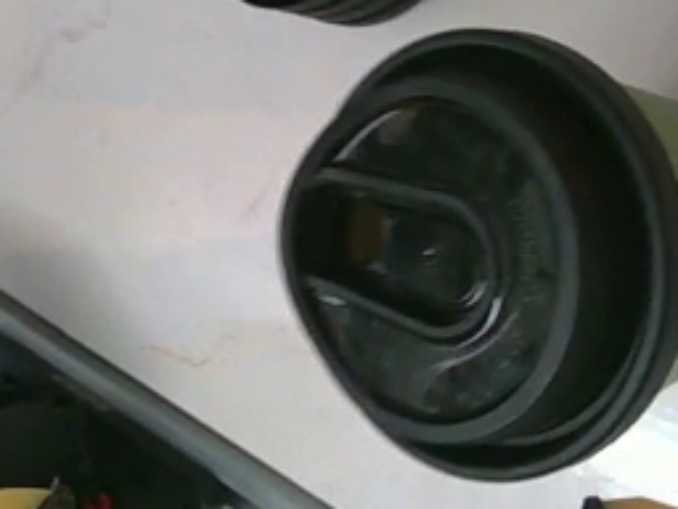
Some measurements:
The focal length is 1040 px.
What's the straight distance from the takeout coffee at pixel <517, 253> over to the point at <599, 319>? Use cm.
Close to 1.8 centimetres.
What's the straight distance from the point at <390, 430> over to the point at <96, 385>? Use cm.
Close to 30.4 centimetres.
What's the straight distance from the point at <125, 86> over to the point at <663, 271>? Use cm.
Close to 33.1 centimetres.
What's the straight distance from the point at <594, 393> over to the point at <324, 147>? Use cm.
Close to 7.2 centimetres.
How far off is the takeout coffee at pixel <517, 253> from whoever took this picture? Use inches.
Estimated at 7.3 inches.
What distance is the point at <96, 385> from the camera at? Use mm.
About 488 millimetres from the camera.
